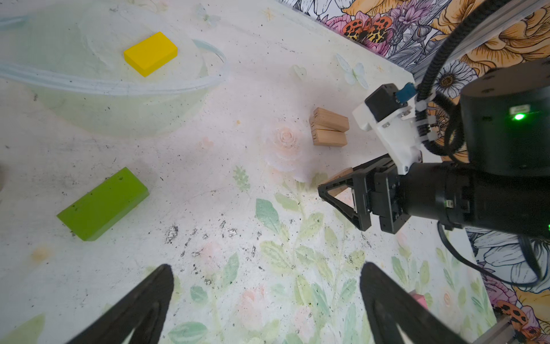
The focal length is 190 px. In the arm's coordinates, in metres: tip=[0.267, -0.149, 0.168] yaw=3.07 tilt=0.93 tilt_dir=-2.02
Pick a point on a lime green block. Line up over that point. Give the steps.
Lime green block: pixel (102, 203)
Where the gripper would land: (206, 261)
Offset right in the image ~ -0.102 m
Offset up in the image ~ 0.048 m
Image right, in the arm's axes = (cos(yaw), sin(yaw)) = (cos(3.07), sin(3.07)) = (-0.997, 0.072)
Image up, in the arm's axes = (-sin(yaw), cos(yaw)) = (-0.072, -0.997)
Move = offset right * image right + offset up * image up = -0.102 * (-0.997, 0.072) + 0.048 * (-0.072, -0.997) = (0.098, -0.055) m
Target = tip + move = (0.267, -0.149) + (0.098, -0.055) = (0.365, -0.204) m
Distance to move = sqrt(0.098**2 + (-0.055)**2) = 0.112 m
Lined up already (within 0.02 m)? 0.112 >= 0.02, so no
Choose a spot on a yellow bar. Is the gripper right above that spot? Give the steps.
Yellow bar: pixel (150, 54)
Where the gripper would land: (206, 261)
Offset right in the image ~ -0.099 m
Offset up in the image ~ 0.234 m
Image right, in the arm's axes = (cos(yaw), sin(yaw)) = (cos(3.07), sin(3.07)) = (-0.997, 0.072)
Image up, in the arm's axes = (-sin(yaw), cos(yaw)) = (-0.072, -0.997)
Move = offset right * image right + offset up * image up = -0.099 * (-0.997, 0.072) + 0.234 * (-0.072, -0.997) = (0.082, -0.240) m
Target = tip + move = (0.267, -0.149) + (0.082, -0.240) = (0.349, -0.389) m
Distance to move = sqrt(0.082**2 + (-0.240)**2) = 0.254 m
Lined up (within 0.02 m)? 0.254 >= 0.02, so no
